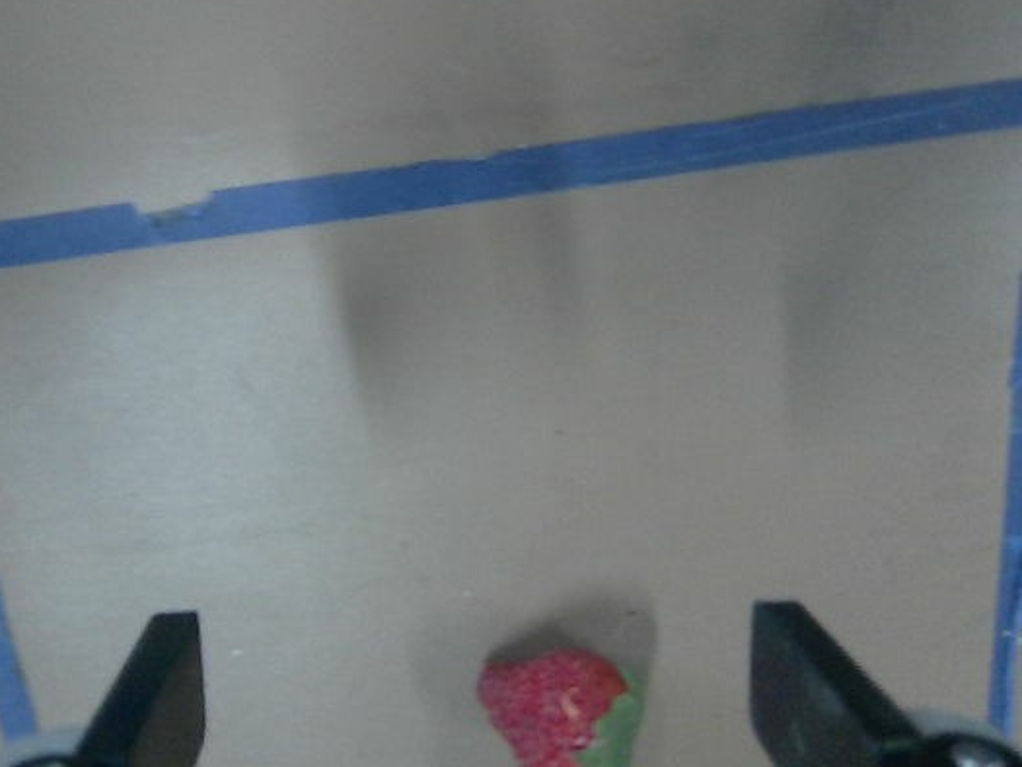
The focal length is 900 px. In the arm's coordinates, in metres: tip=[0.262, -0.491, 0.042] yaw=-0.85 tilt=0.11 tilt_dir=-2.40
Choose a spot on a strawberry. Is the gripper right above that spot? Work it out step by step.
Strawberry: pixel (565, 709)
Going straight down, the gripper lands at: (457, 514)
Gap right in the picture ≈ 0.021 m
Gap up in the picture ≈ -0.036 m
Picture right, in the arm's axes = (cos(yaw), sin(yaw)) = (cos(-0.85), sin(-0.85)) = (0.660, -0.751)
Picture up, in the arm's axes = (-sin(yaw), cos(yaw)) = (0.751, 0.660)
Move = gap right × picture right + gap up × picture up = 0.021 × (0.660, -0.751) + (-0.036) × (0.751, 0.660) = (-0.013, -0.040) m
New position = tip + move = (0.262, -0.491) + (-0.013, -0.040) = (0.249, -0.531) m
Distance to move = √((-0.013)² + (-0.040)²) = 0.042 m
Lined up (within 0.02 m)? 0.042 ≥ 0.02, so no
